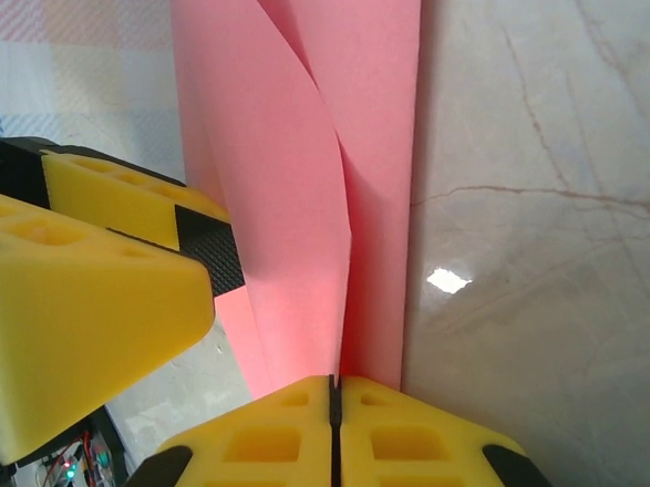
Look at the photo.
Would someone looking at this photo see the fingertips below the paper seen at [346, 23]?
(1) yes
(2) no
(1)
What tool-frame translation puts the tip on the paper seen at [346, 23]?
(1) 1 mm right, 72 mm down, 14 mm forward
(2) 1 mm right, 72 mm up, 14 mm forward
(2)
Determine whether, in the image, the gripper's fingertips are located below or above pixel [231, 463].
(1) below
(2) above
(2)
